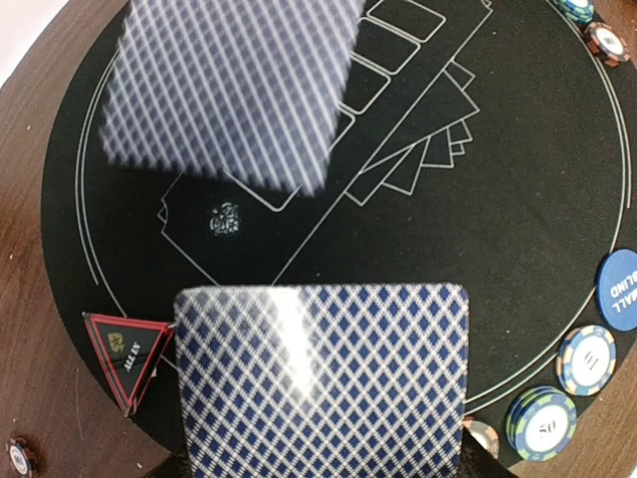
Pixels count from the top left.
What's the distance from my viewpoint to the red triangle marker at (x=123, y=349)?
6.6 in.
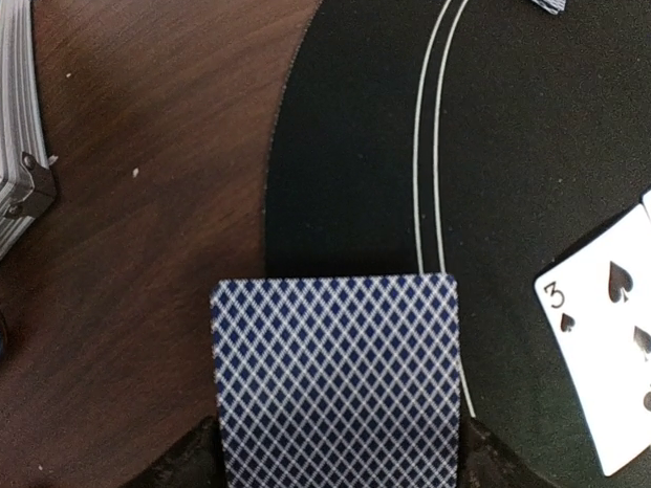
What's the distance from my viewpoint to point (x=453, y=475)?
2.9 in.
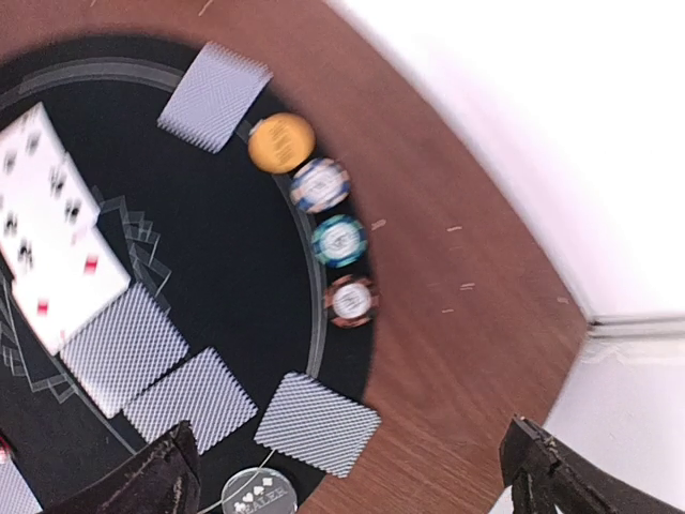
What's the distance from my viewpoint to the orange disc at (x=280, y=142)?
11.4 in.
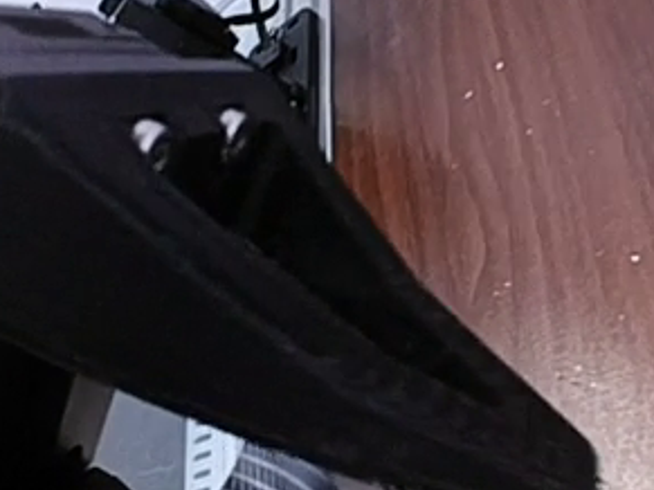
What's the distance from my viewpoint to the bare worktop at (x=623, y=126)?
12.1 in.
